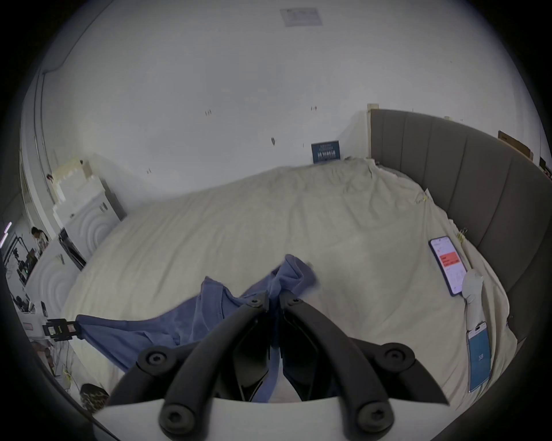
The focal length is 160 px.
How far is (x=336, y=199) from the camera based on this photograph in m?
0.555

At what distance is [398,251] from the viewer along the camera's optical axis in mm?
321

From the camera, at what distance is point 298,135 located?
0.877 metres

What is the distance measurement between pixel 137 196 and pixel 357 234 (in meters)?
1.645

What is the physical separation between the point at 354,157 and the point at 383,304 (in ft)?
2.826

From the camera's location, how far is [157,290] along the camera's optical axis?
38.6 cm

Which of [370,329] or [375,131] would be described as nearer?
[370,329]

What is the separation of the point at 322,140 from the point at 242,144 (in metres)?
0.487

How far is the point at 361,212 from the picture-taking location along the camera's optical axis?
18.33 inches

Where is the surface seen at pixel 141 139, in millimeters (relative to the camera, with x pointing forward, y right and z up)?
(835, -990, 599)

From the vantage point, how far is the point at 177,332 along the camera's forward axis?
264 mm

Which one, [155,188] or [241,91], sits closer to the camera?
[241,91]

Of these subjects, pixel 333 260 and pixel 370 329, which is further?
pixel 333 260

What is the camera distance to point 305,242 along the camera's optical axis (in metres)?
0.432

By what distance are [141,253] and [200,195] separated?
499 mm

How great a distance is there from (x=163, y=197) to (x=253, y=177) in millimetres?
807

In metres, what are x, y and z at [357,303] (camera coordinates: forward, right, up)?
(0.270, 0.160, -0.163)

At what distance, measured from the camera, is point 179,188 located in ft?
3.539

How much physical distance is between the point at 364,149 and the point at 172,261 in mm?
1187

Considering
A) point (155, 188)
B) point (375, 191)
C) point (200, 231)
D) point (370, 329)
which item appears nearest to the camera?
point (370, 329)

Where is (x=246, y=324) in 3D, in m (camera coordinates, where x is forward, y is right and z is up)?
(0.067, -0.014, -0.049)

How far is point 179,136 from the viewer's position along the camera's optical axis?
0.858 m

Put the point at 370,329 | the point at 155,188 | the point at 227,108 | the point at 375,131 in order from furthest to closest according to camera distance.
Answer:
the point at 155,188 > the point at 227,108 > the point at 375,131 > the point at 370,329
